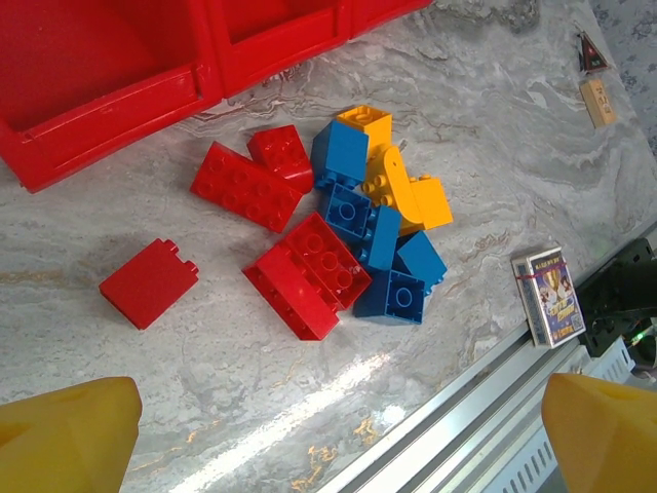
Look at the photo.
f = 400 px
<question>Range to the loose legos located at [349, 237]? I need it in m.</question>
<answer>Approx. 0.289 m.</answer>
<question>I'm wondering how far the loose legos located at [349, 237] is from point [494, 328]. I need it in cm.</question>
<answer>Approx. 17.7 cm.</answer>
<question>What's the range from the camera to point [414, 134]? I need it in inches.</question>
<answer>Approx. 14.5 in.</answer>
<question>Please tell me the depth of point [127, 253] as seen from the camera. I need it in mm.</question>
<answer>Approx. 237 mm.</answer>
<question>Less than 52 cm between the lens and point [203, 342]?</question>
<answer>Yes.</answer>
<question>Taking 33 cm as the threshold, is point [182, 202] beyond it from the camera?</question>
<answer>No.</answer>
